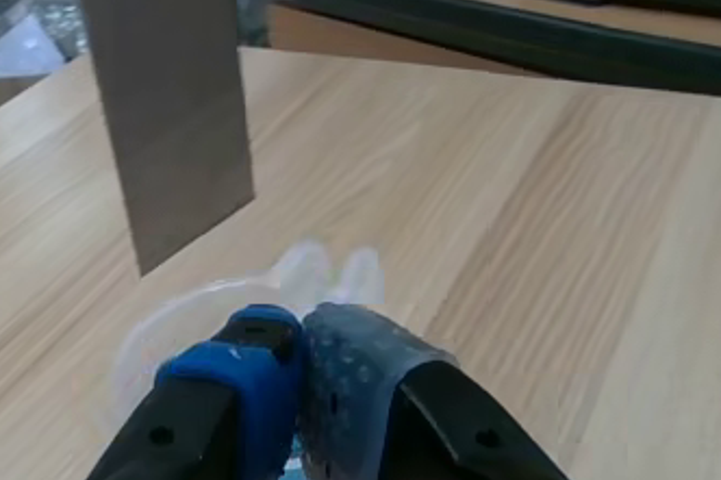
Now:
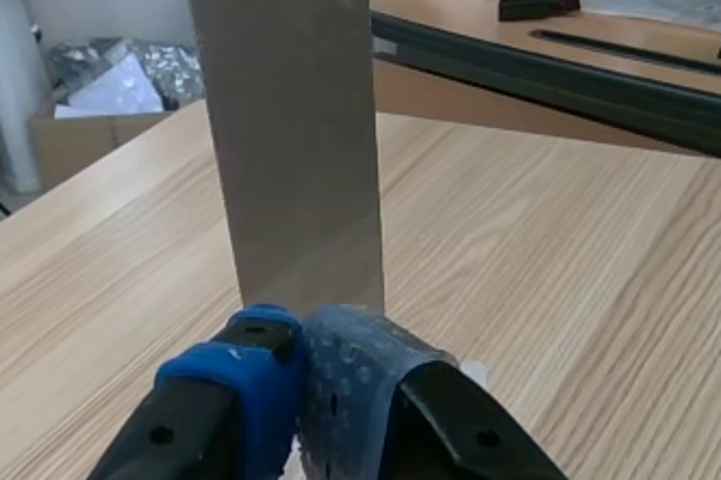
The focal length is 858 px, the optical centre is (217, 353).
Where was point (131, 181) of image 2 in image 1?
[36, 123]
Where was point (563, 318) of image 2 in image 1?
[452, 229]
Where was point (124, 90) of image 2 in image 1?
[26, 51]
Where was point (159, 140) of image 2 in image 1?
[63, 83]
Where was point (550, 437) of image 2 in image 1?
[442, 333]
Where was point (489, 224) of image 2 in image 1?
[384, 149]
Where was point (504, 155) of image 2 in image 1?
[397, 86]
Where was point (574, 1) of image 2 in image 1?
out of view
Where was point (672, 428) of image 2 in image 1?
[550, 319]
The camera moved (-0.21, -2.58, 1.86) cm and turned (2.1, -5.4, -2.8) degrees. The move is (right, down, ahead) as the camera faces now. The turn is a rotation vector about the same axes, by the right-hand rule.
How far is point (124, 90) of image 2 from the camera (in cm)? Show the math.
Same point in image 1: (26, 51)
Lens distortion: small
Corrected for the turn = (26, 51) rotated by (-2.1, 5.4, 2.8) degrees = (125, 84)
Disparity in y = 84 − 90 = -6 px, too small to triangulate
Depth ≈ 220.9 cm
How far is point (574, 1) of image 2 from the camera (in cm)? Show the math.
Same point in image 1: out of view, so can't triangulate
Depth ≈ 74.9 cm
